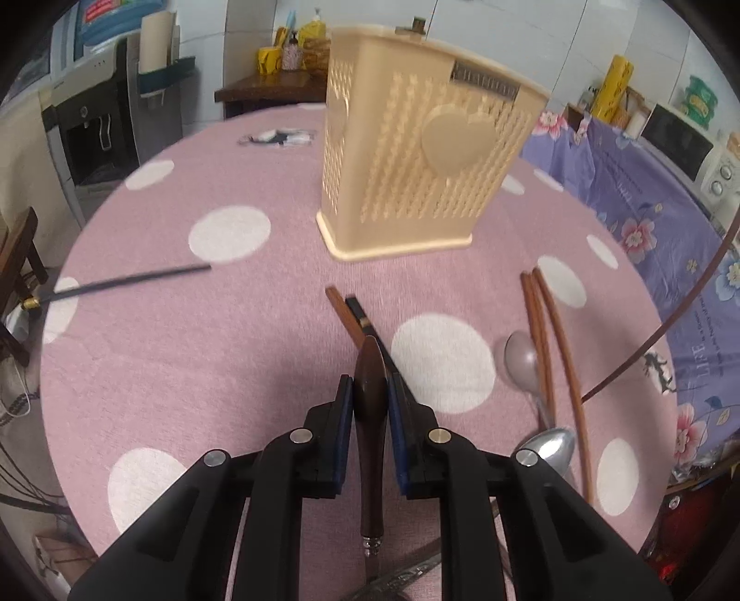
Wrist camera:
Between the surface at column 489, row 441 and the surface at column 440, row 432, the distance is 0.093 meters.
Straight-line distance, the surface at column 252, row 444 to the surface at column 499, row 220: 0.310 meters.
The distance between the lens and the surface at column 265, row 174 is 0.259 meters.
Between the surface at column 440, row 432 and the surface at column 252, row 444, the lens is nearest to the surface at column 440, row 432.
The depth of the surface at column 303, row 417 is 0.137 meters.
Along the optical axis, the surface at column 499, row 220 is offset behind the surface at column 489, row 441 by 0.140 meters.
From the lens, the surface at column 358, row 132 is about 0.124 meters away.
